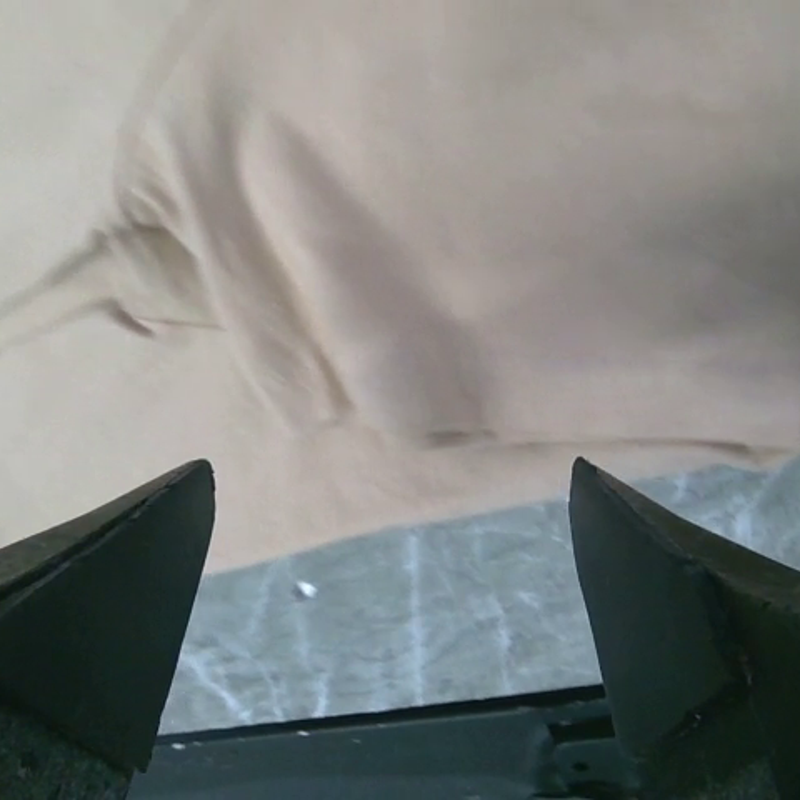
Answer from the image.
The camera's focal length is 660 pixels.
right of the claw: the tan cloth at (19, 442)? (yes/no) no
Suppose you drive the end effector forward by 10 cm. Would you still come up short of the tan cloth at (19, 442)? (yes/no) no
